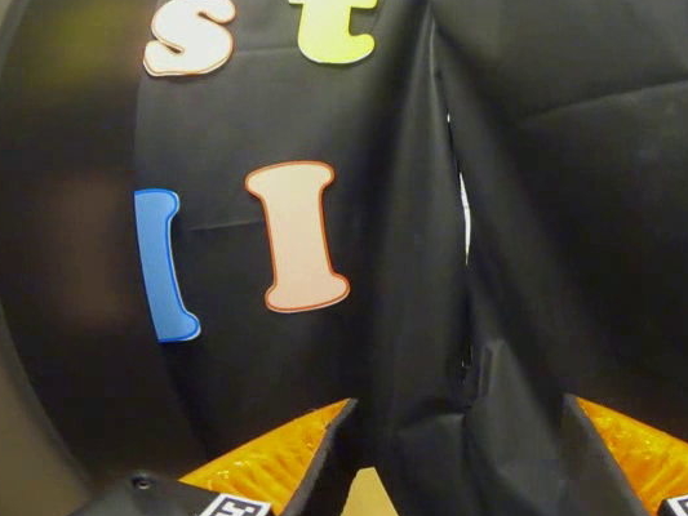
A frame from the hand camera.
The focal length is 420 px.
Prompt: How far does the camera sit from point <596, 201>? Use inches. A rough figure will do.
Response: Depth: 17 in.

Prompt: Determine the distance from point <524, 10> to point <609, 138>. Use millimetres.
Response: Looks like 302 mm.

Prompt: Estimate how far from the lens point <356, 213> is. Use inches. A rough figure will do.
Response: Roughly 33 in from the viewpoint.

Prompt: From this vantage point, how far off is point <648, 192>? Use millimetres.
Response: It's about 347 mm away.

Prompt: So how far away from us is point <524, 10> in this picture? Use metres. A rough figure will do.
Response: Point <524, 10> sits about 0.49 m away.

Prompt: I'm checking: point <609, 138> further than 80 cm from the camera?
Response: No.

